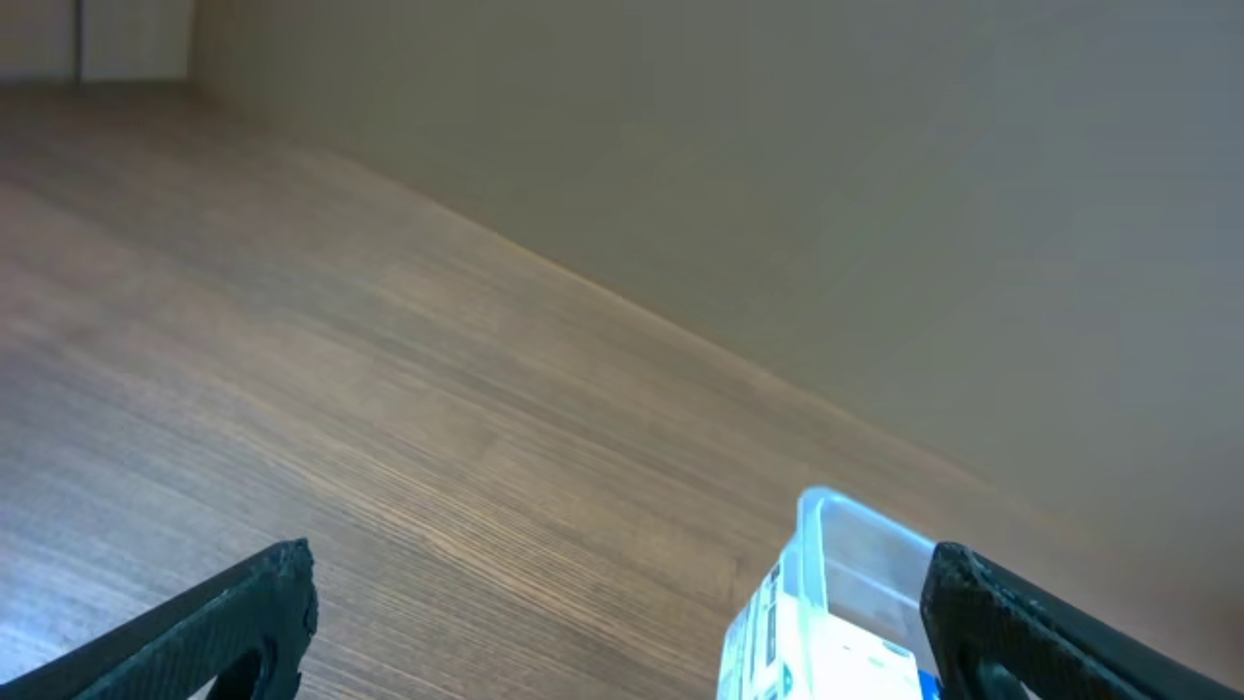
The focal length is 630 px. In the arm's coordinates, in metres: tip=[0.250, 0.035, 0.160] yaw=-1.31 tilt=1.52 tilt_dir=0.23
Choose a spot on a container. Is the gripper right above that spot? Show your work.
Container: at (862, 570)
Going straight down, the gripper lands: below the image
Offset right in the image ≈ 0.180 m
Offset up in the image ≈ 0.153 m
Image right, in the arm's axes = (cos(yaw), sin(yaw)) = (cos(-1.31), sin(-1.31)) = (0.258, -0.966)
Image up, in the arm's axes = (-sin(yaw), cos(yaw)) = (0.966, 0.258)
Move = offset right × image right + offset up × image up = 0.180 × (0.258, -0.966) + 0.153 × (0.966, 0.258) = (0.194, -0.134) m
New position = tip + move = (0.250, 0.035) + (0.194, -0.134) = (0.444, -0.099) m
Length of the move = √(0.194² + (-0.134)²) = 0.236 m
Lined up (within 0.02 m)? 0.236 ≥ 0.02, so no
